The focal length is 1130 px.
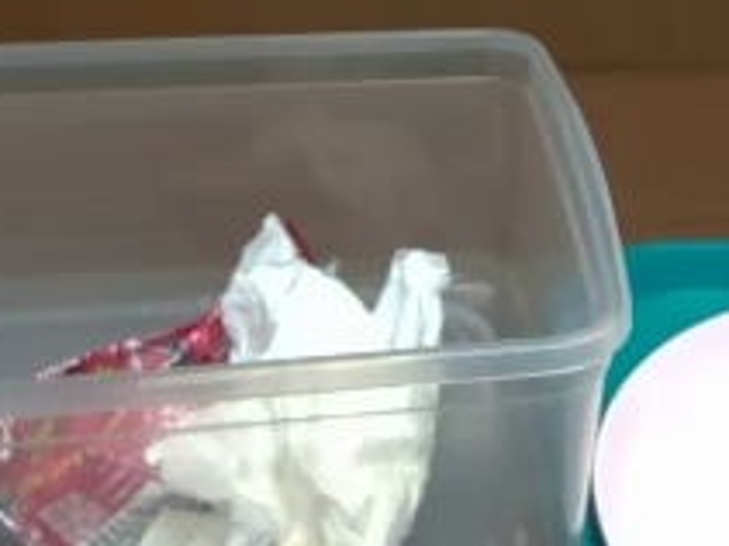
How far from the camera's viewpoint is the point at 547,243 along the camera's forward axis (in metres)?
0.312

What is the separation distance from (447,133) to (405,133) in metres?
0.014

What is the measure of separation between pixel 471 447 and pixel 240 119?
0.575 ft

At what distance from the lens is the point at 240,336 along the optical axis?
34.8cm

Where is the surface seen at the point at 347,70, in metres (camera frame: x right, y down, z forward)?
(-0.004, -0.067, 0.378)

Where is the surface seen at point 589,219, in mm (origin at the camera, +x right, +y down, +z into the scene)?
(55, -13, 270)

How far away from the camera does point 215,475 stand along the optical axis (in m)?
0.262

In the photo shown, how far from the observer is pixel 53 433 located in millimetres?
236

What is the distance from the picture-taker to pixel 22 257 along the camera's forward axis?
419 millimetres

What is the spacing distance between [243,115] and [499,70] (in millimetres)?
87

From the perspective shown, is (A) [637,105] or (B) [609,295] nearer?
(B) [609,295]

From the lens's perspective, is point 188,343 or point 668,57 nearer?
point 188,343

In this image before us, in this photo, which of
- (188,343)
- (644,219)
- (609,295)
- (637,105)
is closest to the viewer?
(609,295)

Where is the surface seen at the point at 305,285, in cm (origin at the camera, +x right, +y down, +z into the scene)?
(-1.7, 0.3, 36.1)

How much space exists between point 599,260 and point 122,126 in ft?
0.640

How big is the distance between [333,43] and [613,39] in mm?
260

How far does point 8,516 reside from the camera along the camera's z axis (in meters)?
0.246

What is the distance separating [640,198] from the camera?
0.480m

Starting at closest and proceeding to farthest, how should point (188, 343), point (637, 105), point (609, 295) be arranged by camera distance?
point (609, 295) → point (188, 343) → point (637, 105)

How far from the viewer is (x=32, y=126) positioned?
0.392 m

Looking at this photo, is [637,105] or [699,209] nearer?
[699,209]

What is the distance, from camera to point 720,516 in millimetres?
308

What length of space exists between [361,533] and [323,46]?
16.8cm
